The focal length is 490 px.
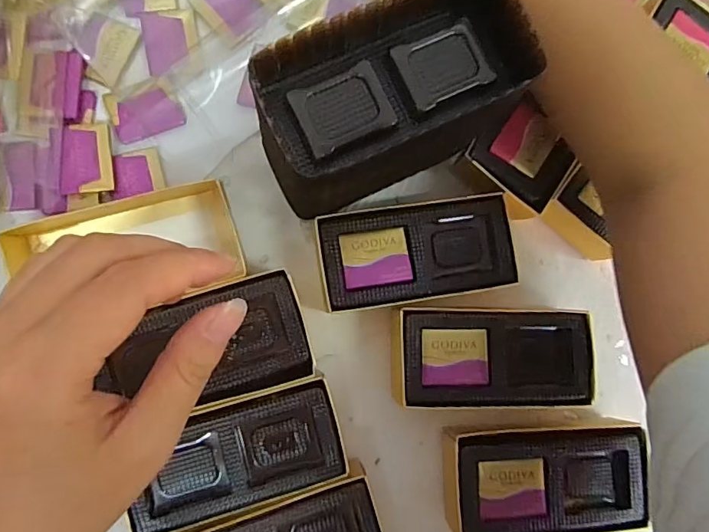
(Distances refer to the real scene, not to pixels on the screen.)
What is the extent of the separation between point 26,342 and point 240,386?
0.142m

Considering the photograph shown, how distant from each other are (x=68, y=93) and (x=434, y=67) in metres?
0.211

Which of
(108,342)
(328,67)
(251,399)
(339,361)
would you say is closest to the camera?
(108,342)

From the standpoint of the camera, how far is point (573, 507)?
0.287 m

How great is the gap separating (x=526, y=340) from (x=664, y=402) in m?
0.093

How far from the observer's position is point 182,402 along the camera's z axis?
0.534 feet

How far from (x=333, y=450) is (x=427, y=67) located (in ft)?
0.659

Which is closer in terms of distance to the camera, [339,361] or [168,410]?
[168,410]

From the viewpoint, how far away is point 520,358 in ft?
0.953

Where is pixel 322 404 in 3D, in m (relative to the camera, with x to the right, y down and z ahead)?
(-0.018, 0.076, 0.272)

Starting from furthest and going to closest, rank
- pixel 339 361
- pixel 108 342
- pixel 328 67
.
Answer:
pixel 339 361
pixel 328 67
pixel 108 342

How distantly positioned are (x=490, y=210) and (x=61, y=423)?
0.237 metres

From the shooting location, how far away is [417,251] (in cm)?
28.9

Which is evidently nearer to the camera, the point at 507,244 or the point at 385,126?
the point at 385,126

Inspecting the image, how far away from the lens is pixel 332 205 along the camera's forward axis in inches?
11.10

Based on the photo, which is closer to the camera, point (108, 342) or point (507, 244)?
point (108, 342)

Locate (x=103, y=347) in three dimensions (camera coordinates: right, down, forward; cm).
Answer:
(-7.2, 2.3, 14.2)

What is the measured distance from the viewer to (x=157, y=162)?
0.294 metres

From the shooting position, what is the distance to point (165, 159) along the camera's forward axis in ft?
0.970

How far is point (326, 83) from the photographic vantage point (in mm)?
212

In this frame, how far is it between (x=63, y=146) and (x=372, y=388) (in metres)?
0.230

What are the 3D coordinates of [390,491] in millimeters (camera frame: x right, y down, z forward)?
(22, 138, 304)

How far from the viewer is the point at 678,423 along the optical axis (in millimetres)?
193
